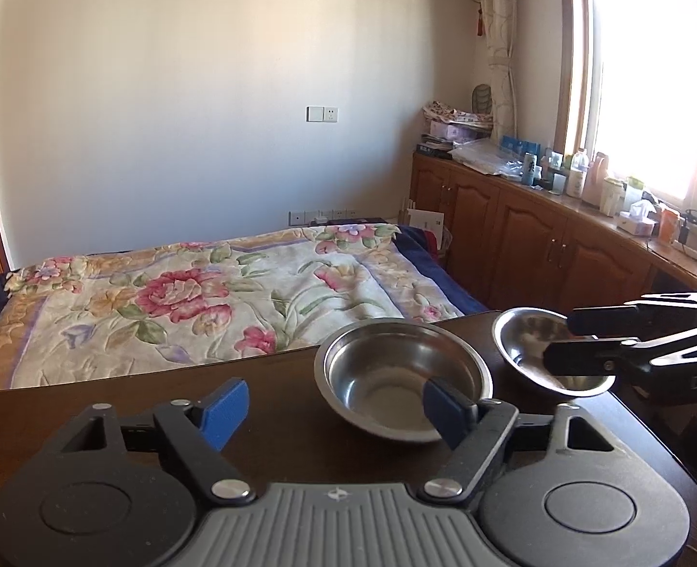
[INFO] depth order the surface at (x=308, y=48) vs the surface at (x=391, y=528) - farther: surface at (x=308, y=48)
[INFO] the surface at (x=299, y=411) z-depth (m): 0.3
[INFO] depth margin the surface at (x=62, y=139) over the surface at (x=321, y=403) (m): 1.0
